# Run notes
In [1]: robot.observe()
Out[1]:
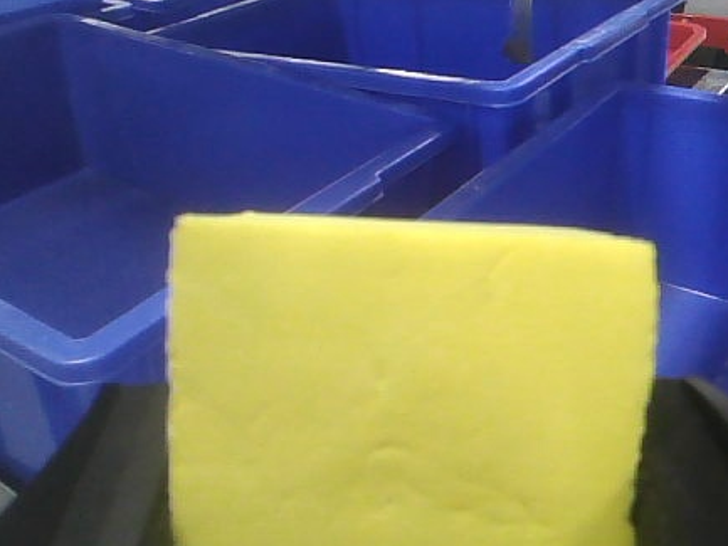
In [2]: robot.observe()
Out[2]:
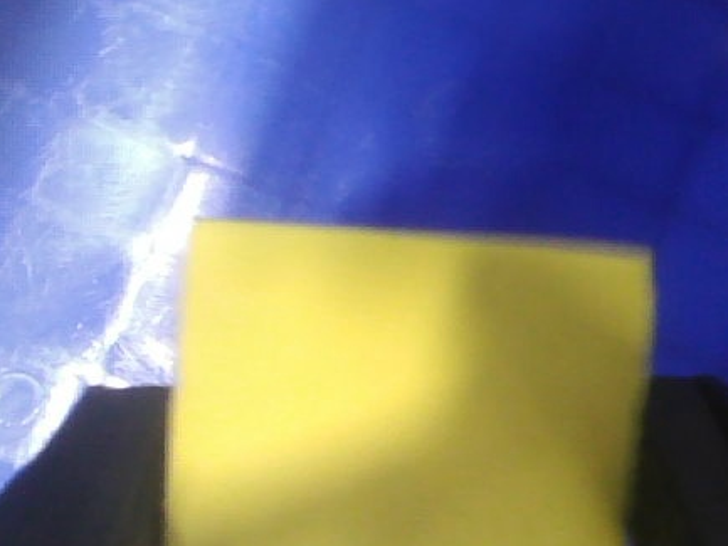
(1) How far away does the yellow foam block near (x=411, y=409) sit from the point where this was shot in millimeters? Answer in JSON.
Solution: {"value_mm": 96}
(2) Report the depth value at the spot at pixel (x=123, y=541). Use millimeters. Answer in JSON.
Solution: {"value_mm": 83}
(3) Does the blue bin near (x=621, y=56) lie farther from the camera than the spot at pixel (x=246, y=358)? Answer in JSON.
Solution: {"value": true}
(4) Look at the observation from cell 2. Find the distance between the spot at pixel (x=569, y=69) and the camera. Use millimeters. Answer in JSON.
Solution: {"value_mm": 211}
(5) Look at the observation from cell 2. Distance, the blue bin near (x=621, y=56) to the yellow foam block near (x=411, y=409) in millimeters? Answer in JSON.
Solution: {"value_mm": 150}
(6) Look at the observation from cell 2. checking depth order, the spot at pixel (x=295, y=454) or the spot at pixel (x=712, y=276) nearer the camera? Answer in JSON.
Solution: {"value": "spot at pixel (x=295, y=454)"}
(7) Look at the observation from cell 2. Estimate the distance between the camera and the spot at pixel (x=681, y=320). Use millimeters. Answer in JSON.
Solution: {"value_mm": 209}
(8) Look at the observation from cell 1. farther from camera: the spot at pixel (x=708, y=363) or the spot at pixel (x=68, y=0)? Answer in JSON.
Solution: {"value": "spot at pixel (x=68, y=0)"}
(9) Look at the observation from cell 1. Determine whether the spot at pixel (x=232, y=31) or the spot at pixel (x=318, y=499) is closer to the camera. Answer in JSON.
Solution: {"value": "spot at pixel (x=318, y=499)"}
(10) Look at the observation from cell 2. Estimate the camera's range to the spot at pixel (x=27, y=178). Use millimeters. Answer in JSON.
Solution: {"value_mm": 208}
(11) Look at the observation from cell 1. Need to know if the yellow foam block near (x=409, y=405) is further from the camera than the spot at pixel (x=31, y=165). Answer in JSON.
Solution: {"value": false}
